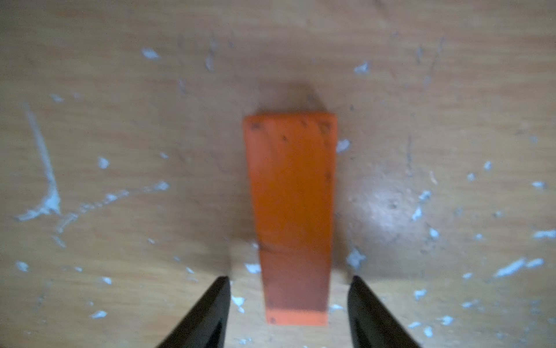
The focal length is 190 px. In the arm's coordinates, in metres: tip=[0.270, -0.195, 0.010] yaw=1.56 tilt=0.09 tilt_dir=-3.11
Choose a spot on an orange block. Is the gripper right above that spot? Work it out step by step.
Orange block: at (286, 238)
Going straight down, the gripper lands at: (284, 286)
Error right in the image ≈ 0.001 m
Error up in the image ≈ 0.031 m
Image right, in the arm's axes = (cos(yaw), sin(yaw)) = (cos(1.56), sin(1.56)) = (0.011, 1.000)
Image up, in the arm's axes = (-sin(yaw), cos(yaw)) = (-1.000, 0.011)
Move = error right × image right + error up × image up = 0.001 × (0.011, 1.000) + 0.031 × (-1.000, 0.011) = (-0.031, 0.001) m
Goal = tip + move = (0.270, -0.195) + (-0.031, 0.001) = (0.239, -0.194) m
Length of the move = √((-0.031)² + 0.001²) = 0.031 m
Lined up (within 0.02 m)? 0.031 ≥ 0.02, so no
